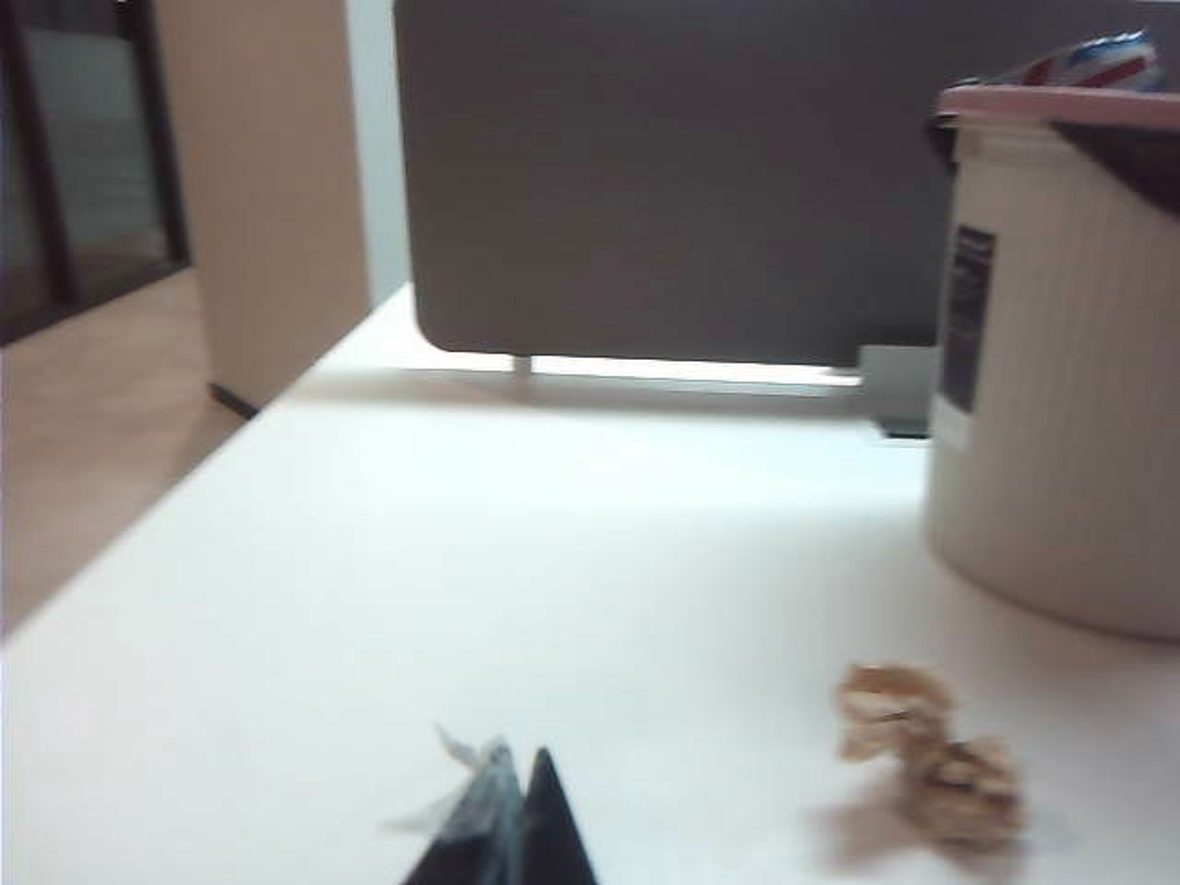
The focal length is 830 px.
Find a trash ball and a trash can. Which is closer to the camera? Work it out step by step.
Trash ball: pixel (933, 755), depth ≈ 31.6 cm
Trash can: pixel (1061, 369), depth ≈ 40.5 cm
Compare the depths: 31.6 < 40.5
Closer: trash ball
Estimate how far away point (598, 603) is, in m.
0.452
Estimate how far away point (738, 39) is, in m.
0.686
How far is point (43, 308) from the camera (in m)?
3.609
